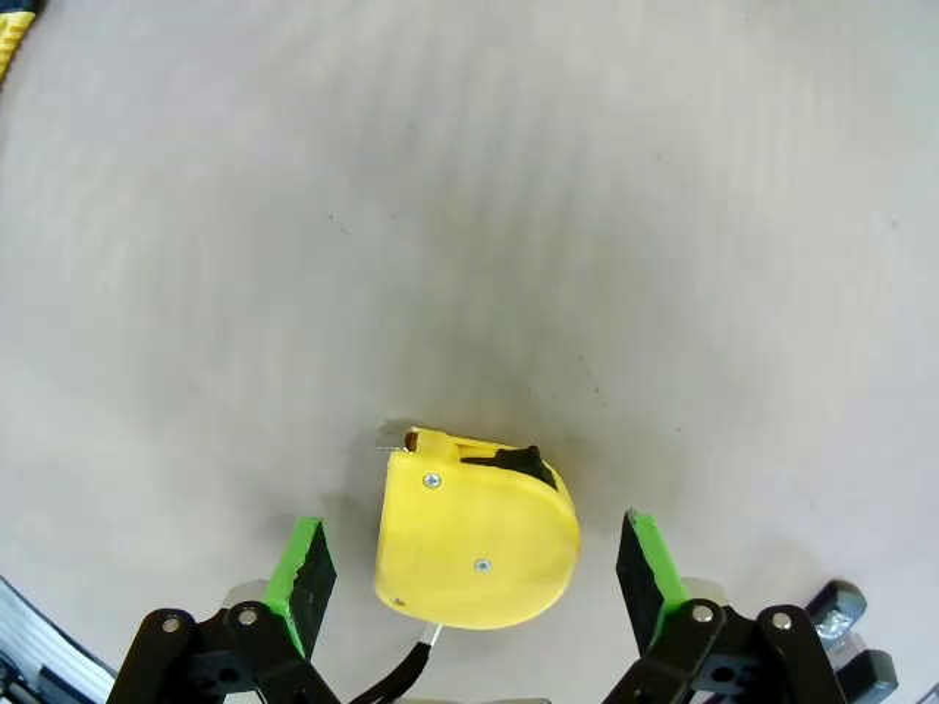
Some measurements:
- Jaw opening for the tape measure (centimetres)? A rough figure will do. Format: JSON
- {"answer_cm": 5}
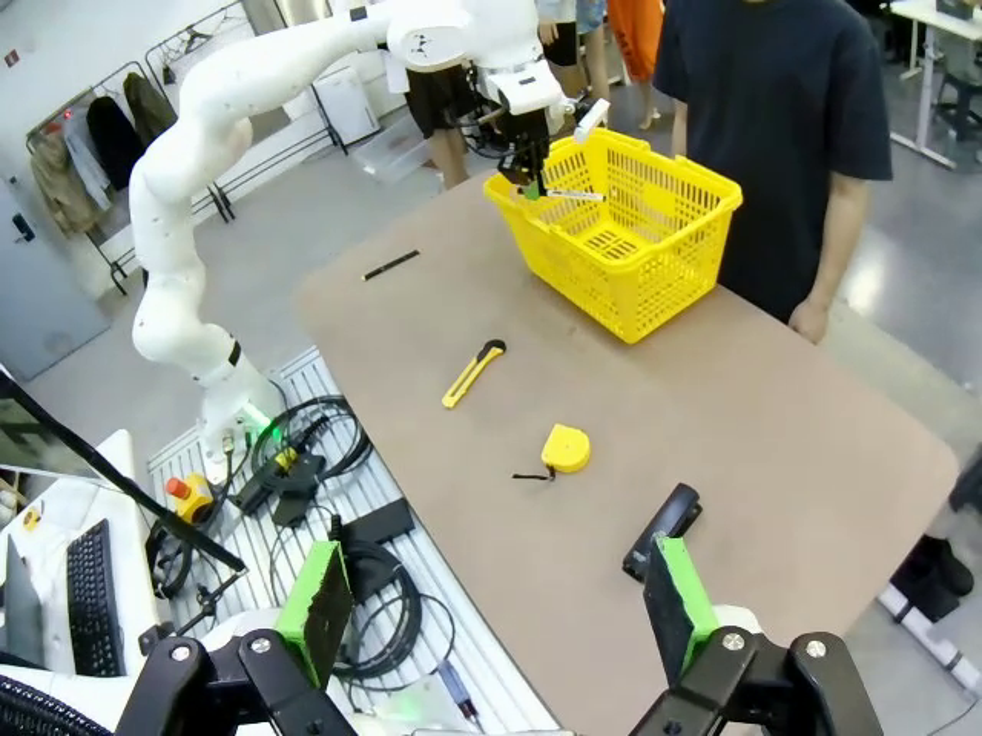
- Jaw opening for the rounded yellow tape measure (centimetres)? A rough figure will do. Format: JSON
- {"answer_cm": 6}
